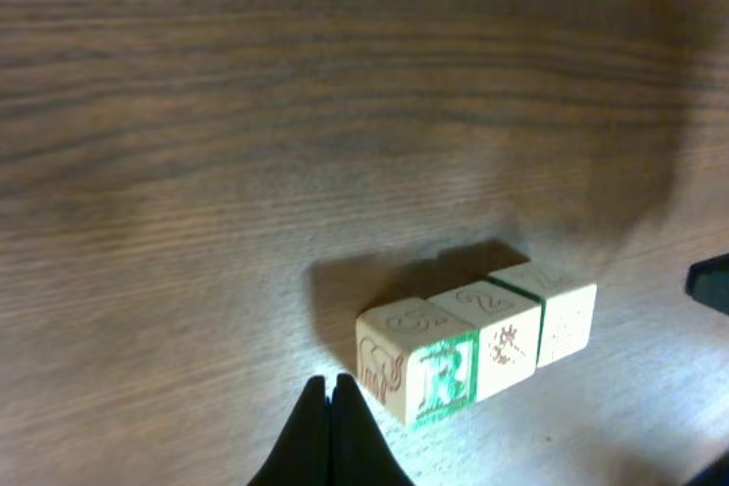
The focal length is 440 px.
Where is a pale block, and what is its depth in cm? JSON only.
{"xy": [502, 315], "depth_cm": 15.1}
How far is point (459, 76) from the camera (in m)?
0.152
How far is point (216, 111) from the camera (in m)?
0.117
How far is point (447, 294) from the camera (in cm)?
16.7
